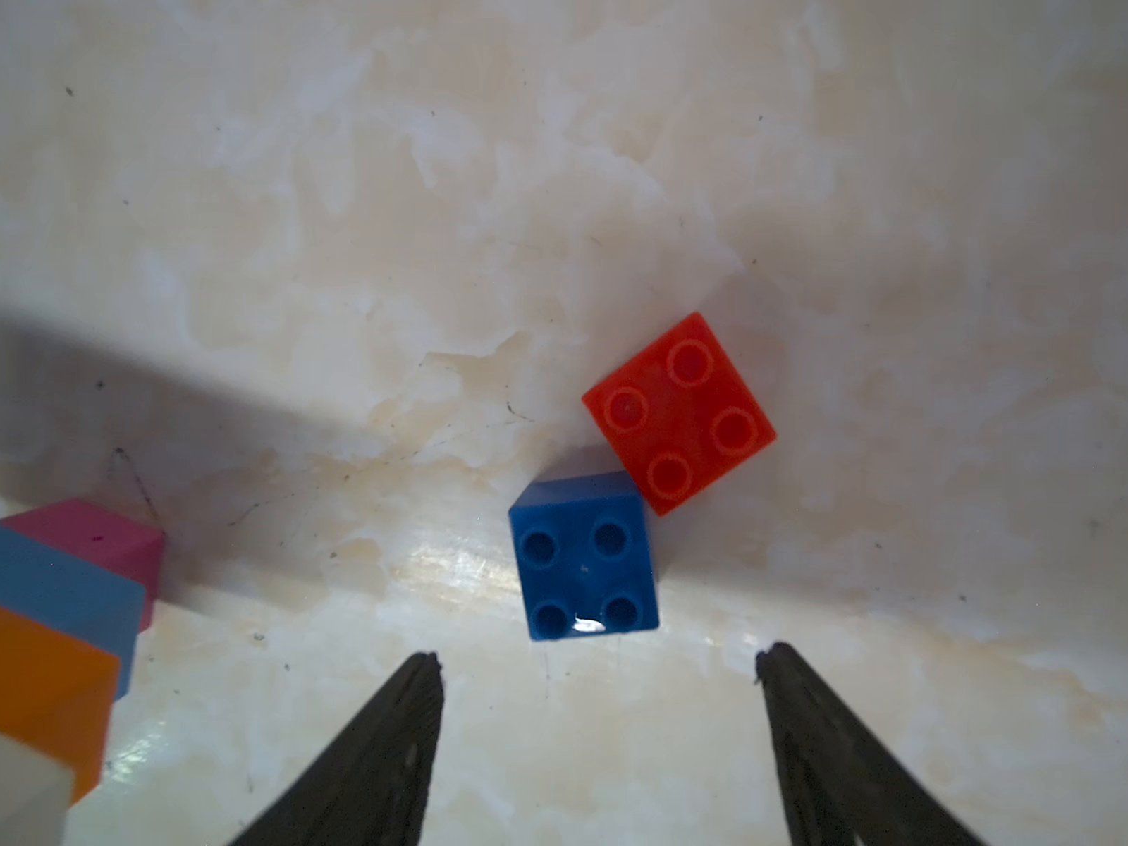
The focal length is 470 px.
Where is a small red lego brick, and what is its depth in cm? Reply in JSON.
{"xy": [677, 412], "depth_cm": 10.7}
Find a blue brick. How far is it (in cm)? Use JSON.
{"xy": [578, 521], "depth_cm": 11.1}
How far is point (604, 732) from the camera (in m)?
0.139
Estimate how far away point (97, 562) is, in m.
0.129
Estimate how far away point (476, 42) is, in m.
0.124
